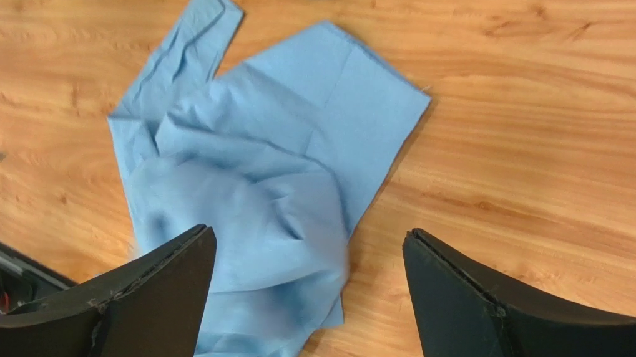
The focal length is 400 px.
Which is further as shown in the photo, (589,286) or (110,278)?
(589,286)

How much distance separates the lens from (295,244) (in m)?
0.350

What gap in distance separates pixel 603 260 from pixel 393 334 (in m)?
0.196

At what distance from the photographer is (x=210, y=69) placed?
528 millimetres

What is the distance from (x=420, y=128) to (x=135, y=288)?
0.361 metres

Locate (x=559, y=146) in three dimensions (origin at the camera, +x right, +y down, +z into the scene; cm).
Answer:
(21.2, -2.8, 35.7)

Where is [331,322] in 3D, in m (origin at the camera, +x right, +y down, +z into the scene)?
(0.014, 0.152, 0.418)

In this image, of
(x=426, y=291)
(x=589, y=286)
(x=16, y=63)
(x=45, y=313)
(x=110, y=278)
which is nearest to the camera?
(x=45, y=313)

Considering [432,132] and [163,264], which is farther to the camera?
[432,132]

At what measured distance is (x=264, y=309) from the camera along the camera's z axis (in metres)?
0.379

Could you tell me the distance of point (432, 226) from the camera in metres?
0.396

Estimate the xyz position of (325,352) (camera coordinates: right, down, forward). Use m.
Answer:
(0.008, 0.189, 0.430)

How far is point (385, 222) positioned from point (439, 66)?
0.540 feet

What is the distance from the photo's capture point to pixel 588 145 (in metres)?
0.348

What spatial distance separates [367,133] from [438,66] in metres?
0.096

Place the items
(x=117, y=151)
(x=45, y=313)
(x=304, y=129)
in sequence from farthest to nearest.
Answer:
(x=117, y=151)
(x=304, y=129)
(x=45, y=313)

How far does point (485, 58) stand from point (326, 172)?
19.1cm

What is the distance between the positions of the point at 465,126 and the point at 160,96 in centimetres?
40.7

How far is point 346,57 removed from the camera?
0.443 meters

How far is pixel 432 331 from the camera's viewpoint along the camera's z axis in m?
0.116

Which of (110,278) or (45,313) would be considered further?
(110,278)

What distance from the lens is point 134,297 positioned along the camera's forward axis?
0.283 feet

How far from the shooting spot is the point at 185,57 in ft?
1.803
